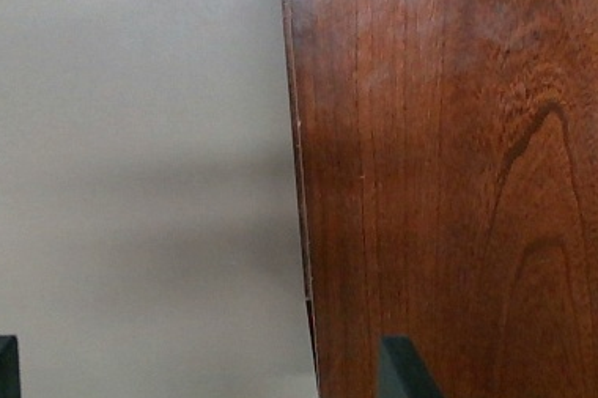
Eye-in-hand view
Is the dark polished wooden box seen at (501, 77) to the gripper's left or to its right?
Right.

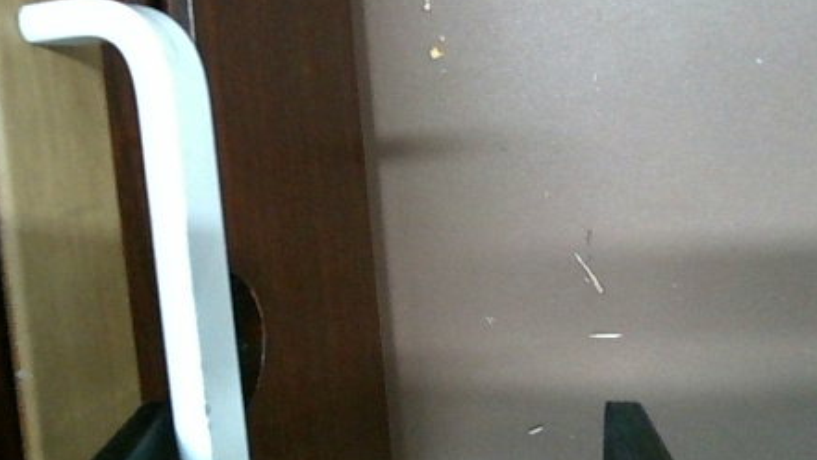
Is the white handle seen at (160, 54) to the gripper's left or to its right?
Left.

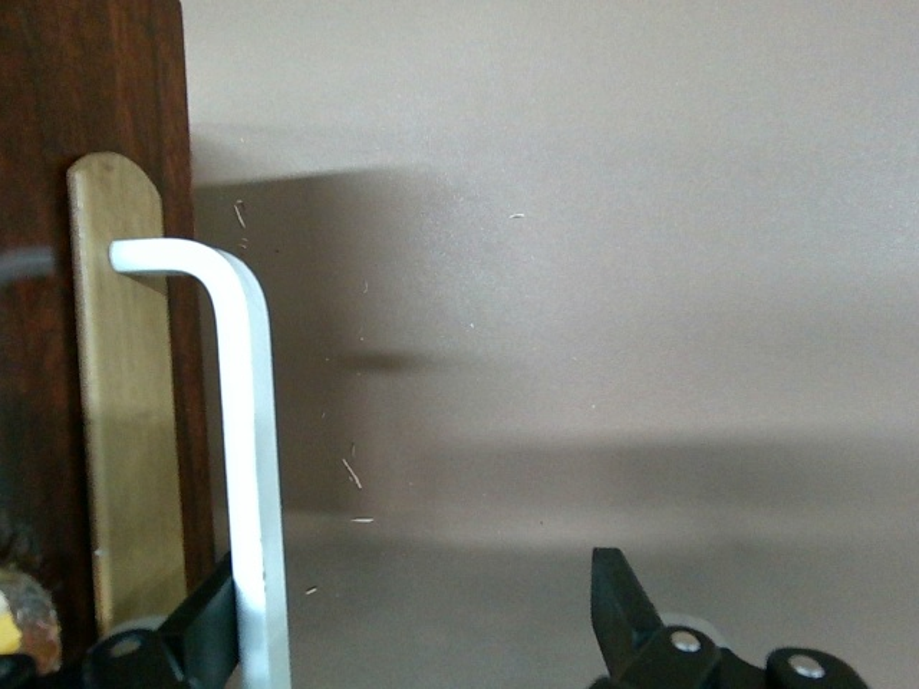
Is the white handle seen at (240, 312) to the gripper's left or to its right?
Left.

